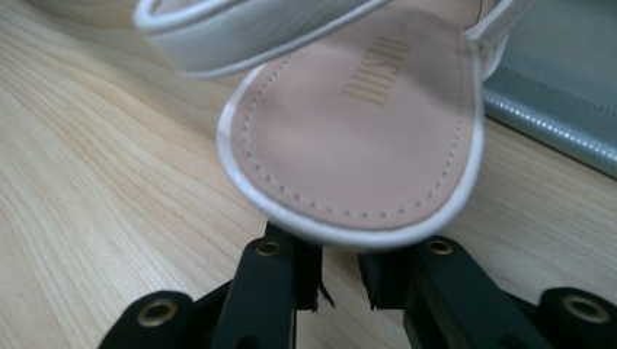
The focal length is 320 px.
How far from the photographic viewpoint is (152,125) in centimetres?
16.0

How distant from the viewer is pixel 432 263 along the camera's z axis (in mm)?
64

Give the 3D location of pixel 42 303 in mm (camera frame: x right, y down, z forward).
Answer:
(-107, 52, 127)

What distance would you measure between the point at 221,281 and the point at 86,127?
0.376 feet

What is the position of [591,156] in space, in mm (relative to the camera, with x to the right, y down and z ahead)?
(109, -7, 121)

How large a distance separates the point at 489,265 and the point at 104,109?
0.196 m

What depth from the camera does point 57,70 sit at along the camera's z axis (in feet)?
0.615

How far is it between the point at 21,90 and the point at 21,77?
0.011 m

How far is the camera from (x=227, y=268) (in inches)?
4.87

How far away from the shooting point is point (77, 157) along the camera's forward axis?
0.157 metres

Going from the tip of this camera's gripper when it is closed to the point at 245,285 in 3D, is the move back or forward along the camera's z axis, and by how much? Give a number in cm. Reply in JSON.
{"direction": "back", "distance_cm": 5.3}

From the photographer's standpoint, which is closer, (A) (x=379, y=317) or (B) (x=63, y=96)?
(A) (x=379, y=317)

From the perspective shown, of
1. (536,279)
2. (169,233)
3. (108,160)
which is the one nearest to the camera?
(536,279)

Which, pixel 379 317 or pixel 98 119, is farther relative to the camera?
pixel 98 119

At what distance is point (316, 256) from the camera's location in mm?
75

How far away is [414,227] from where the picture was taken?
6.6 cm

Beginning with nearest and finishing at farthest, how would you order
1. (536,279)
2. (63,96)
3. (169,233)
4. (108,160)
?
(536,279) < (169,233) < (108,160) < (63,96)

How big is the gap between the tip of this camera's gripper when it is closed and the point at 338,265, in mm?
29

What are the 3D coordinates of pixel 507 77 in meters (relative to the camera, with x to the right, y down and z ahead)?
(0.091, -0.044, 0.144)

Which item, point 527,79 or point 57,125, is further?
point 57,125

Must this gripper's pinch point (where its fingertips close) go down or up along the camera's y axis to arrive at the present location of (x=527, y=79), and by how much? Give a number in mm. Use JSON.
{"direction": "up", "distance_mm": 50}

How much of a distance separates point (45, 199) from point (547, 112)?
22.8 centimetres

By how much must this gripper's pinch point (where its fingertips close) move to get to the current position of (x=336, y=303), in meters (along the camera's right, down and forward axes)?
(0.002, 0.040, 0.001)

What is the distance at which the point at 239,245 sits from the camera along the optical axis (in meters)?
0.127

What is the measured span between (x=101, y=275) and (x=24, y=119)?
110 mm

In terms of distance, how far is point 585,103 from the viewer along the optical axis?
13.4 centimetres

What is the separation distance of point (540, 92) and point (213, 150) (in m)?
0.149
